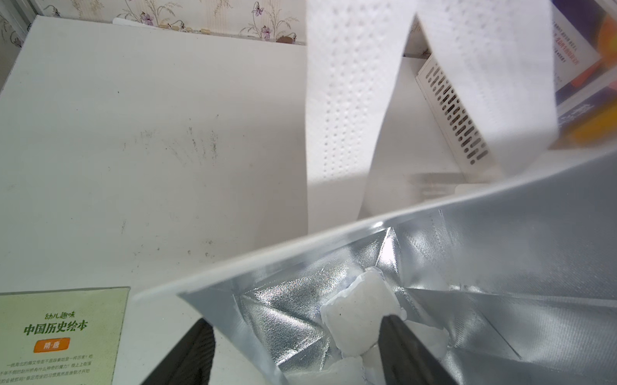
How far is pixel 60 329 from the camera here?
10.55 inches

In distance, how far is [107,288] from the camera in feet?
0.963

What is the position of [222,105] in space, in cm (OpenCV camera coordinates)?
(-14.9, -14.2, 44.0)

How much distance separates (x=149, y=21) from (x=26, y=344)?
529 mm

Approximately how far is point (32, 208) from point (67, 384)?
0.644 feet

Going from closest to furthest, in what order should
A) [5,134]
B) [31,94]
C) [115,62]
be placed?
[5,134]
[31,94]
[115,62]

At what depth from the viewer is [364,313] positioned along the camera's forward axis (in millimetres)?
325

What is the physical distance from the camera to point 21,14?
428 millimetres

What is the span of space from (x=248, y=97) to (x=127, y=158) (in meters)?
0.215

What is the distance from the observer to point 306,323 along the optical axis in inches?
12.53

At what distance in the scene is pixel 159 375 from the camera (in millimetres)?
68

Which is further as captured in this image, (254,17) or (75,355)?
(254,17)

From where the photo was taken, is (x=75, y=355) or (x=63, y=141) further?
(x=63, y=141)

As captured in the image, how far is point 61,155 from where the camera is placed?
13.45 inches

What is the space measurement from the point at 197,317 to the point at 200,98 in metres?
0.322

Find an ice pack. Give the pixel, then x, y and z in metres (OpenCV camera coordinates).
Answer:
(359, 314), at (0.061, 0.138, 0.324)

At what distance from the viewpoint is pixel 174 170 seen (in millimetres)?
372

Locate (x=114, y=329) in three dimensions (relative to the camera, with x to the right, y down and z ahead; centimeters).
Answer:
(-21.1, 13.9, 28.0)
